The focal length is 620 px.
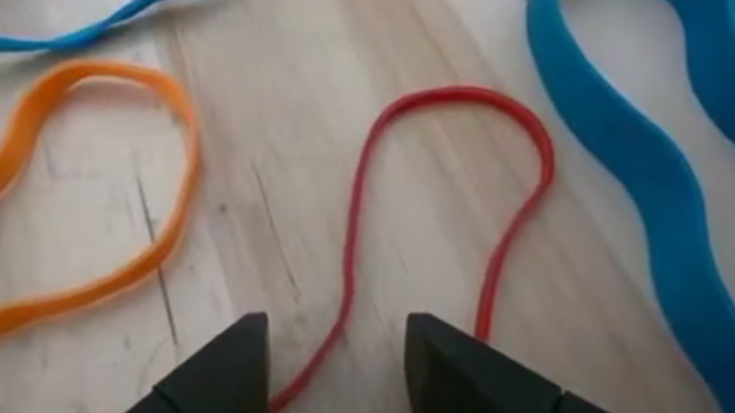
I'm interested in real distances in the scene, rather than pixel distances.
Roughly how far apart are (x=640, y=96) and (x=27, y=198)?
0.13 meters

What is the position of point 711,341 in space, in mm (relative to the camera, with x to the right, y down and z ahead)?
(60, 24, 116)

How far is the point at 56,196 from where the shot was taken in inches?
4.44

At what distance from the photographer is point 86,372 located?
98 mm

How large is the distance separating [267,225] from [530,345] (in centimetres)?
5.2

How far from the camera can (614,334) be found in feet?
0.39

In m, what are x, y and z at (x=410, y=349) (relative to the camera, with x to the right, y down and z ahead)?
(0.007, 0.024, 0.106)

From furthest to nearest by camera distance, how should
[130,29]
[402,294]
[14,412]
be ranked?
[130,29] > [402,294] > [14,412]

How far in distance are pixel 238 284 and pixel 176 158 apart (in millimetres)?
30

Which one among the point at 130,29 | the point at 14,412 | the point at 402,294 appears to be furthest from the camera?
the point at 130,29

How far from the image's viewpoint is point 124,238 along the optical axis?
11.1 cm

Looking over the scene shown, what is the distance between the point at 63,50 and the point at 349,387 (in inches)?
3.73

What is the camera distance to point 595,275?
12.2cm

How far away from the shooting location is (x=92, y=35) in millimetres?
130

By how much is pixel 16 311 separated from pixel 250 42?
0.249 feet

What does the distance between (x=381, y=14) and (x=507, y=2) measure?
0.03 meters

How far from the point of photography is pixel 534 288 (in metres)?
0.12

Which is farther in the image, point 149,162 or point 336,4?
point 336,4

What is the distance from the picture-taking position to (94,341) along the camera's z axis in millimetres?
101

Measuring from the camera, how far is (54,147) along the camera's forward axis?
11.8cm

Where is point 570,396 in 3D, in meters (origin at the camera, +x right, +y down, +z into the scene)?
(0.024, 0.023, 0.077)

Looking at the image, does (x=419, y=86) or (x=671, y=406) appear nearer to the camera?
(x=671, y=406)

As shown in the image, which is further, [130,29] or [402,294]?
[130,29]
